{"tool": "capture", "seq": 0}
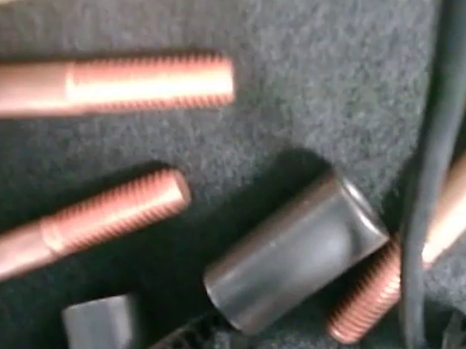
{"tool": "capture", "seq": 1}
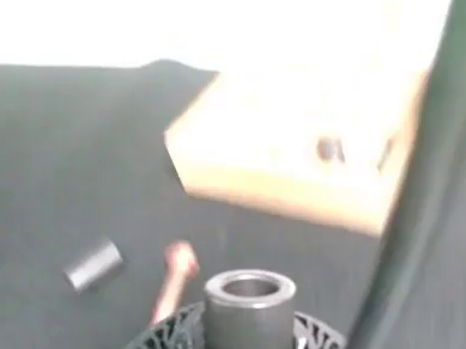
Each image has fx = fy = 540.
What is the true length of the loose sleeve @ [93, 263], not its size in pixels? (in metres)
0.04 m
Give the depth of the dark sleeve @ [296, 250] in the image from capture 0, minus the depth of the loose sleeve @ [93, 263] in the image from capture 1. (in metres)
-0.25 m
